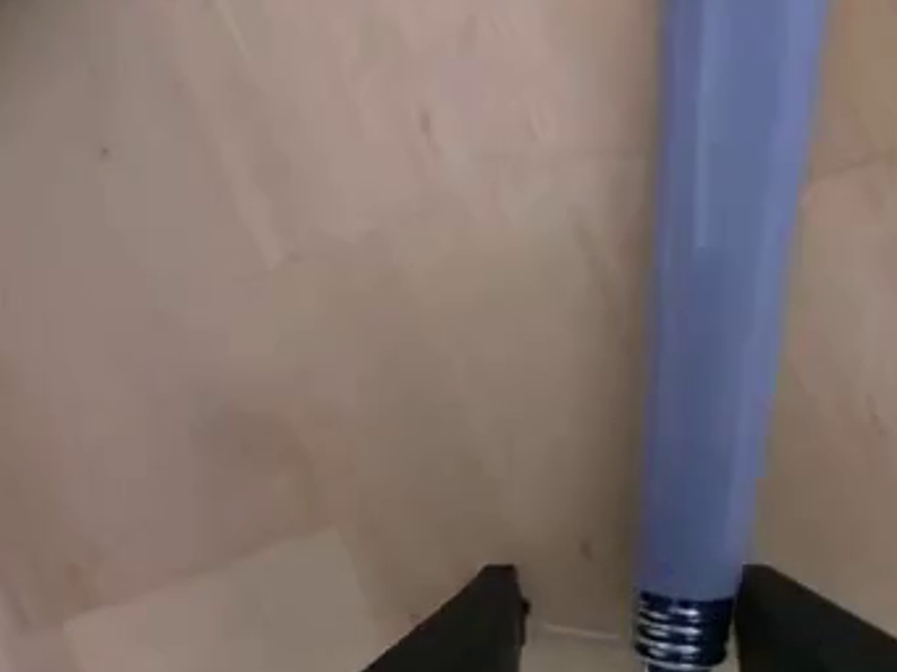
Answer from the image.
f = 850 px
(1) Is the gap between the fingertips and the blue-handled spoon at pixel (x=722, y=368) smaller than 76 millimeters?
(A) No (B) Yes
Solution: B
